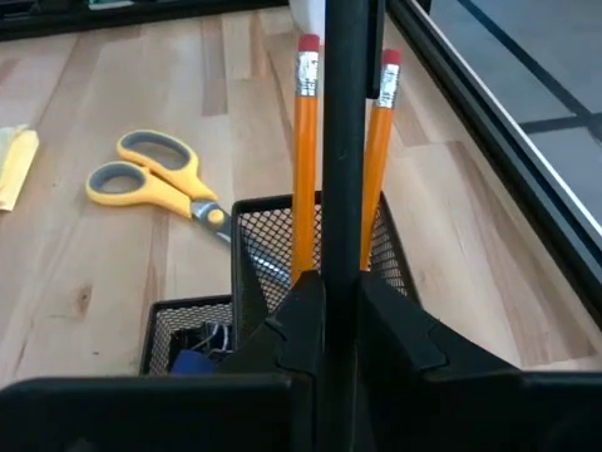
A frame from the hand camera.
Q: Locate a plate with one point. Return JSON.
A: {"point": null}
